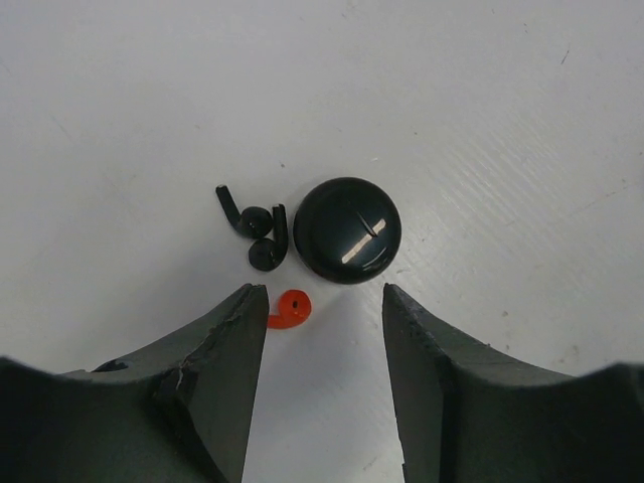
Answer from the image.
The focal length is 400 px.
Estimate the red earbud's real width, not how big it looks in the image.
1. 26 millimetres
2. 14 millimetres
2
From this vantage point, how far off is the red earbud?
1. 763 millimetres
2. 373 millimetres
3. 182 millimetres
3
